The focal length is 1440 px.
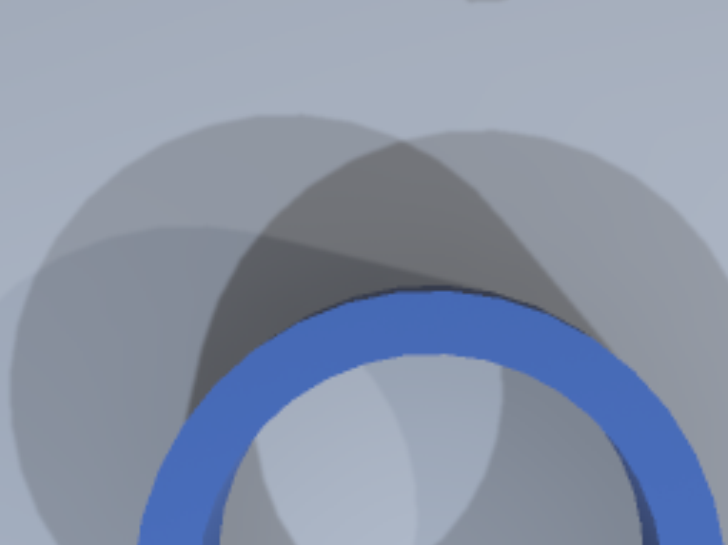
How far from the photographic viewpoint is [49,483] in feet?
0.867

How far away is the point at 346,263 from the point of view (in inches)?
10.25

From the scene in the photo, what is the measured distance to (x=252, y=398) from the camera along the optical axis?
0.238 metres

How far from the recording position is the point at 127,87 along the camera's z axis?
261 mm

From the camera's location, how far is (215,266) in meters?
0.262

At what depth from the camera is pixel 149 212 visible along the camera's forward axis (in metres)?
0.262
